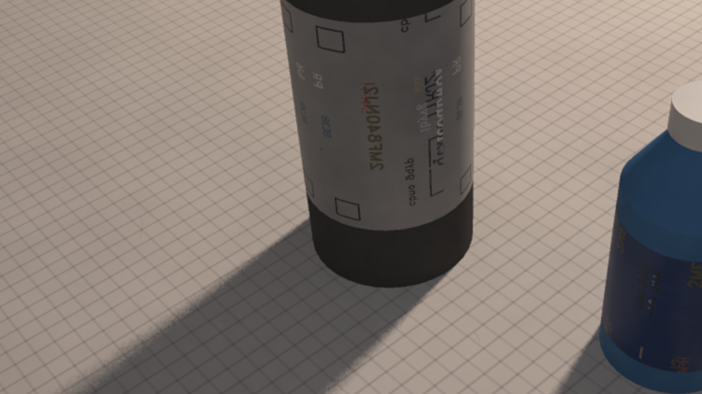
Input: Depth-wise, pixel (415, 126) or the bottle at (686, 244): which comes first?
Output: bottle at (686, 244)
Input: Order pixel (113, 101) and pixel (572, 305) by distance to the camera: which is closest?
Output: pixel (572, 305)
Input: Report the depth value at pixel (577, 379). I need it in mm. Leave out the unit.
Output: 436
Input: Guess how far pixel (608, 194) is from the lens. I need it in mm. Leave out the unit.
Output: 533
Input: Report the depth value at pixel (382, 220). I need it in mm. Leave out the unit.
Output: 460
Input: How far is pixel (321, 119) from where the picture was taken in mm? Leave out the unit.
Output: 435
